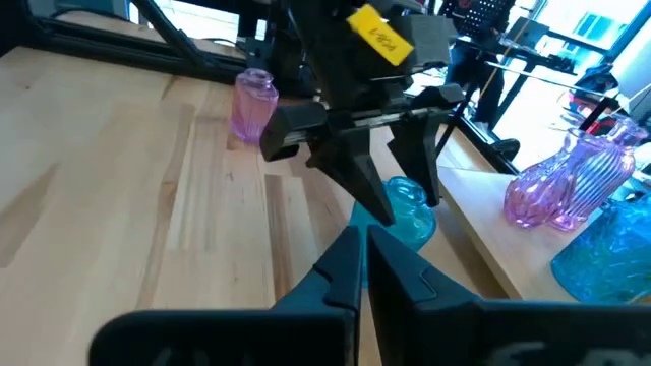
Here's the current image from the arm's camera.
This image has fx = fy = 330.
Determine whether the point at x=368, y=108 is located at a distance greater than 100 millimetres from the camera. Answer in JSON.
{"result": true}
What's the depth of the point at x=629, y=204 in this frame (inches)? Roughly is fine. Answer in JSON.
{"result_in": 12}
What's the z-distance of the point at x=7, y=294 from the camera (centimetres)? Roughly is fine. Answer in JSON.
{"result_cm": 21}
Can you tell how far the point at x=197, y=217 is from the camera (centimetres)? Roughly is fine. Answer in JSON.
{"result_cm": 31}
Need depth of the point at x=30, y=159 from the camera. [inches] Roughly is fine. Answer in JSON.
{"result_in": 12}
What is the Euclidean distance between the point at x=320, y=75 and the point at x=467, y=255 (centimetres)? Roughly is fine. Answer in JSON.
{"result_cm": 26}
